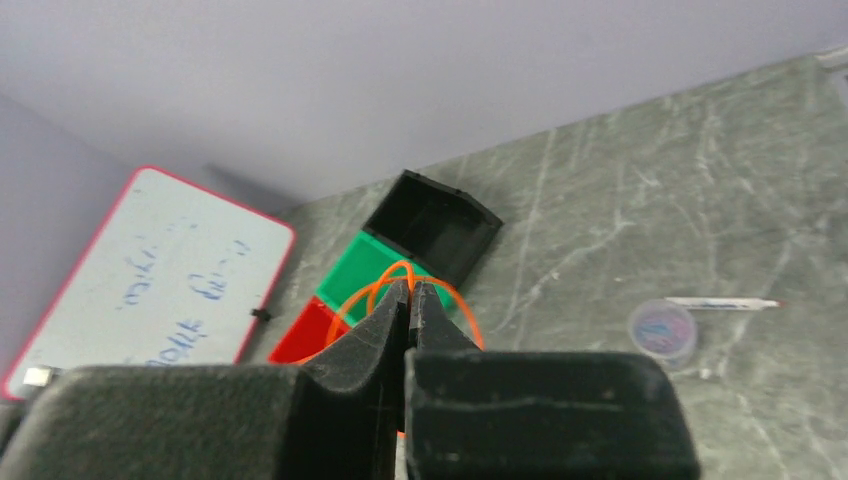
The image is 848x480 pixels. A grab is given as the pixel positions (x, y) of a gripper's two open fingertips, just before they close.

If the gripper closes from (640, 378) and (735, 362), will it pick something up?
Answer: No

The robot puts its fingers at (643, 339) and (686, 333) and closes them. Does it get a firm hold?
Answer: No

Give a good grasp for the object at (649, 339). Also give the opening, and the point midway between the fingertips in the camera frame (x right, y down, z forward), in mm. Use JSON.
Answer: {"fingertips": [[623, 343], [707, 329]], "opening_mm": 81, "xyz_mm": [244, 103, 452]}

